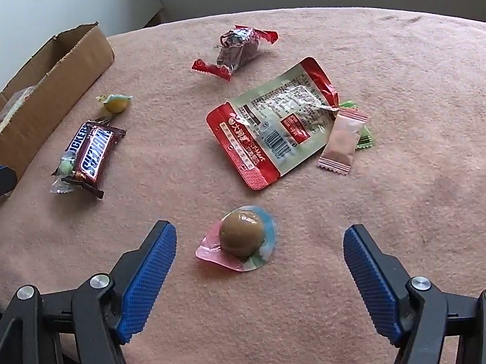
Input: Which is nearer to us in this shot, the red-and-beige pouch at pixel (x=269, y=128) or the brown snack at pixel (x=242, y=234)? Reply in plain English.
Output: Pretty sure it's the brown snack.
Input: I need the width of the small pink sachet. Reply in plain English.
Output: Best guess: 1.9 cm.
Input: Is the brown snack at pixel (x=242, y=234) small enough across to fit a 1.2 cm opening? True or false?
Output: false
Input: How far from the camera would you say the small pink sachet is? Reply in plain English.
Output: Its depth is about 18.0 cm.
